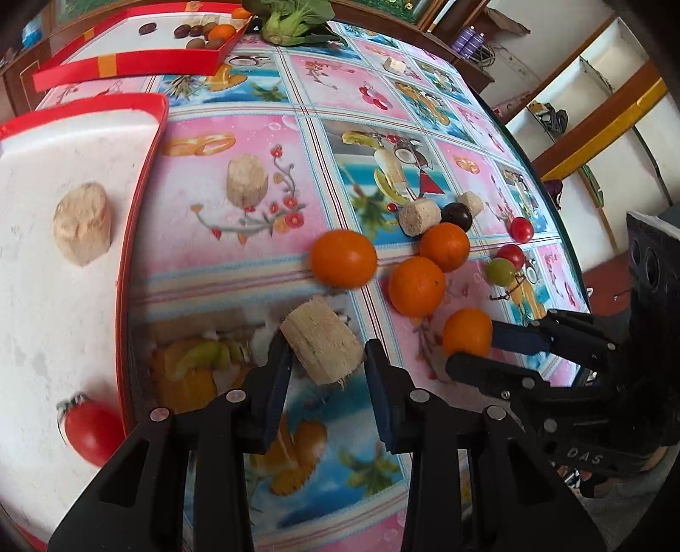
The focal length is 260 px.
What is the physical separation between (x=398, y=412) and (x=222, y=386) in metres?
0.08

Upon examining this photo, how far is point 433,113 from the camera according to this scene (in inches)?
11.66

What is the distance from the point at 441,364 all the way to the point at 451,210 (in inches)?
4.71

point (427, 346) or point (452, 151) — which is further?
point (452, 151)

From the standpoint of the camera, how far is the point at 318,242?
13.7 cm

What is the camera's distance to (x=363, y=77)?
266mm

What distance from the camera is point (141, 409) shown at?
0.09m

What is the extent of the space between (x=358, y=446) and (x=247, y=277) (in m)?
0.11

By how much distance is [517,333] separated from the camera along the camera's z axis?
12.8 centimetres

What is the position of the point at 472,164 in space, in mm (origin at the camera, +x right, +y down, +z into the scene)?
(186, -146, 275)

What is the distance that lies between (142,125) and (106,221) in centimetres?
9.7

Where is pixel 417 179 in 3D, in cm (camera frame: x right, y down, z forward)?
(8.1, -8.9, 21.5)

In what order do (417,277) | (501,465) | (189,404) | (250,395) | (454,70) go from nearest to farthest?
(501,465), (250,395), (189,404), (417,277), (454,70)

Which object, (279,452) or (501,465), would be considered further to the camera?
(279,452)

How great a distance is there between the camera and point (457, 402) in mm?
152

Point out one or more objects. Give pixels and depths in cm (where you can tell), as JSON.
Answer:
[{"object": "pale cane chunk", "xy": [322, 345], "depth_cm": 10.6}, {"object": "red tray", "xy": [92, 304]}]

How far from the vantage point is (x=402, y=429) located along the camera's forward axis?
2.58 inches

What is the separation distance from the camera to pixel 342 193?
0.18 metres
